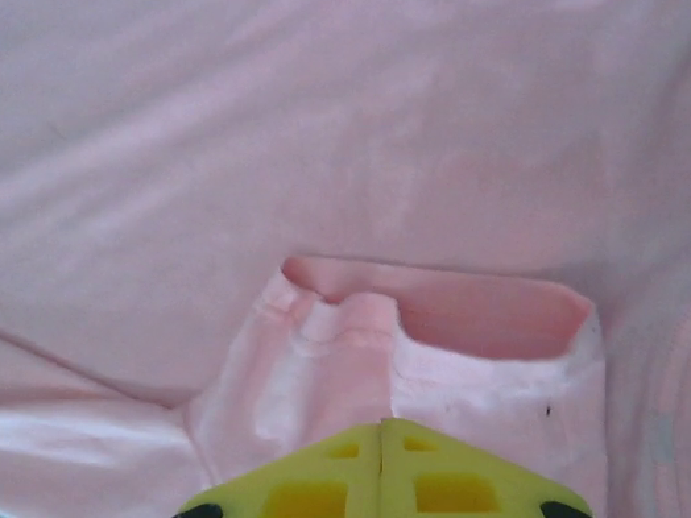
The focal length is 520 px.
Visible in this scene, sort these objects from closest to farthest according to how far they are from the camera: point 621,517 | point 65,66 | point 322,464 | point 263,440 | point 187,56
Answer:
point 322,464 → point 621,517 → point 263,440 → point 187,56 → point 65,66

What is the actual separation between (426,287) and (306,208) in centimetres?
6.5

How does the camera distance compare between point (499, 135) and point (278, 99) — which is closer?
point (499, 135)

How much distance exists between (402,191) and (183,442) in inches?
6.00

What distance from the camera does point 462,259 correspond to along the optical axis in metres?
0.207

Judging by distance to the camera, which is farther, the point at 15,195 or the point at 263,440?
the point at 15,195

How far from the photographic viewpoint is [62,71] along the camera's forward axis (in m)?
0.288

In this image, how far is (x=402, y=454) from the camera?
0.255 feet

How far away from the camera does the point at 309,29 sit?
23.8 centimetres

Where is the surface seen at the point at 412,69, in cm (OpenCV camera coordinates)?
(2.9, -8.2, 21.9)

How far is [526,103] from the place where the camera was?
0.202m

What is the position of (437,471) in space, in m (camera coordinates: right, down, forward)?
(0.013, 0.030, 0.072)

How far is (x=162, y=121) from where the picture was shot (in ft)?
0.862

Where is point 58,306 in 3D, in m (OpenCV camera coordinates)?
(-0.150, 0.025, 0.276)

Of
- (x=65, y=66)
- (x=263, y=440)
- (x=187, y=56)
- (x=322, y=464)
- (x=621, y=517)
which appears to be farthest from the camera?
(x=65, y=66)

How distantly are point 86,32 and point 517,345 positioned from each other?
0.275 metres

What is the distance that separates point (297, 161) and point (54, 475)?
0.654 ft

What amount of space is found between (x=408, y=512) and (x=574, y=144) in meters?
0.173

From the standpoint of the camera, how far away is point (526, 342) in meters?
0.196

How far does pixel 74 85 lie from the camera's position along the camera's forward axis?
285 mm

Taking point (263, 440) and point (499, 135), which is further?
point (263, 440)

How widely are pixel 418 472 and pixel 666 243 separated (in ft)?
0.517

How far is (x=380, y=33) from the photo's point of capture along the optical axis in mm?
225
